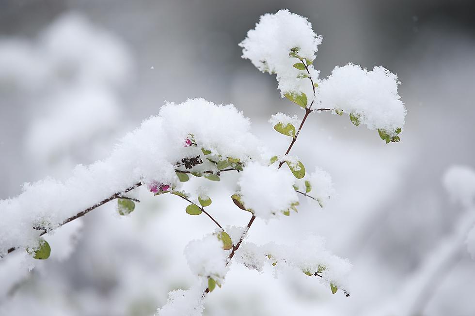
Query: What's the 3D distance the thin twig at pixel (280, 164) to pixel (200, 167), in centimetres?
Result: Straight line: 5.7 centimetres.
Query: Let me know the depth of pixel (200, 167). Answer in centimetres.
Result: Around 28.4 centimetres.
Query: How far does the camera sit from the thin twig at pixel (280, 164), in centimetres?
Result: It's about 28.2 centimetres away.
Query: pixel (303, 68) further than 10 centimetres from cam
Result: Yes
